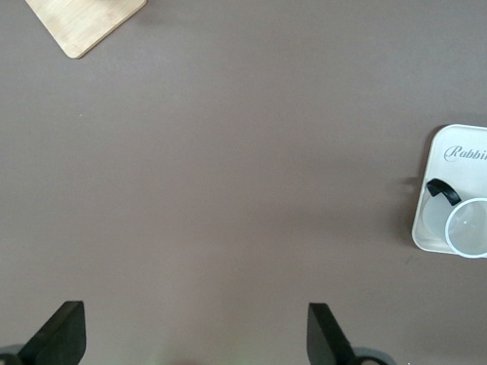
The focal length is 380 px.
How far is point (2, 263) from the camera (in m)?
0.700
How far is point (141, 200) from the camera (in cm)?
66.6
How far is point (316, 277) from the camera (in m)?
0.682
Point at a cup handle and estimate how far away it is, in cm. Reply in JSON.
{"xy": [436, 186], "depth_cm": 59.3}
